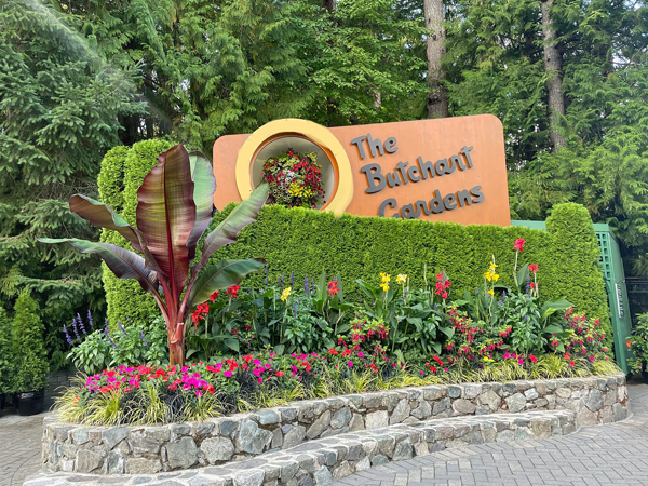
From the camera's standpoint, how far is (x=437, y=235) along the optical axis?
7125 mm

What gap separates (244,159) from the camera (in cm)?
791

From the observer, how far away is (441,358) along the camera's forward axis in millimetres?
6039

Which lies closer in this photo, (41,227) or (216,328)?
(216,328)

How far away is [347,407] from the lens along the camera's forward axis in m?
4.92

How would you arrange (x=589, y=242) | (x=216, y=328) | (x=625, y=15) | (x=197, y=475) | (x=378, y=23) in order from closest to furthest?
(x=197, y=475) → (x=216, y=328) → (x=589, y=242) → (x=625, y=15) → (x=378, y=23)

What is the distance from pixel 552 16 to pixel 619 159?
15.1ft

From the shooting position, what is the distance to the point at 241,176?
7859 millimetres

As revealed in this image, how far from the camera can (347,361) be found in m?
5.43

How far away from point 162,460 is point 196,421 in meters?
0.38

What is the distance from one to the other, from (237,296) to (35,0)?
21.8 ft

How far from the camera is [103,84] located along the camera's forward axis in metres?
8.01

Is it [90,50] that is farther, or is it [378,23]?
[378,23]

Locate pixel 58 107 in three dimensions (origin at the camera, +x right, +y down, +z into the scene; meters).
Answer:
(-4.29, -2.19, 7.65)

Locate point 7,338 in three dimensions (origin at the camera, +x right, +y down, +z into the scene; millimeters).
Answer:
(-5086, 1534, 7590)

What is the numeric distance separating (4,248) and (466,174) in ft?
26.4

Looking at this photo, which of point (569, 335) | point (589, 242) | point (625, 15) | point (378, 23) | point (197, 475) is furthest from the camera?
point (378, 23)

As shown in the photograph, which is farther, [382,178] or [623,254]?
[623,254]

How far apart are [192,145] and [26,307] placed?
4858mm

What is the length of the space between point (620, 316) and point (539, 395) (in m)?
4.23

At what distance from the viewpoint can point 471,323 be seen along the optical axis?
6145 mm

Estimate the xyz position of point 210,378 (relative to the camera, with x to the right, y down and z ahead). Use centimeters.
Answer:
(-105, 125, 435)

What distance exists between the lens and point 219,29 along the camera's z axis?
36.2 ft
